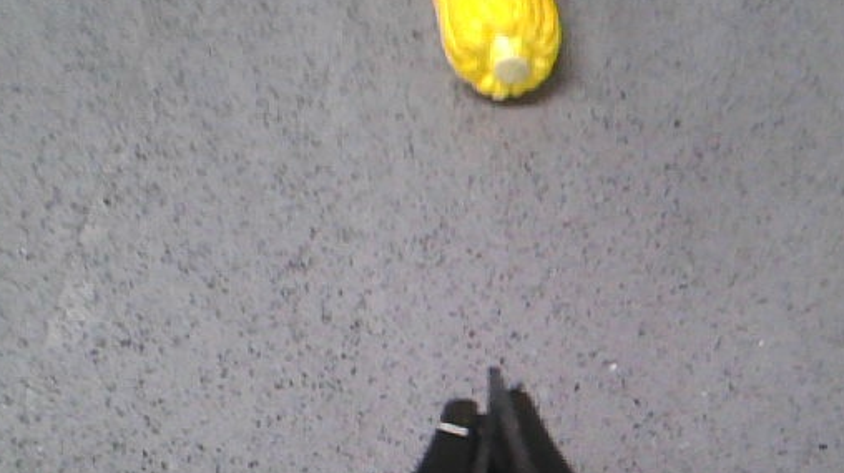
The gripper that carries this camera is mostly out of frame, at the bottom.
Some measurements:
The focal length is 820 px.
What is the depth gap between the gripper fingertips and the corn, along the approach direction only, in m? 0.243 m.
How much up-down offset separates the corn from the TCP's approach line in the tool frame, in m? Up by 0.042 m.
